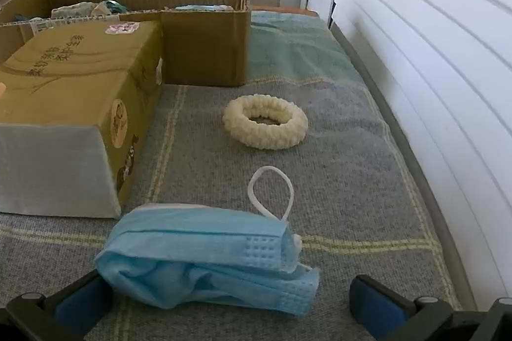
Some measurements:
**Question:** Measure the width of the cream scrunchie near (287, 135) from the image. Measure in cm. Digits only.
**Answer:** 4.7

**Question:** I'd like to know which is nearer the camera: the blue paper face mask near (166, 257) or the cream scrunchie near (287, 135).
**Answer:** blue paper face mask

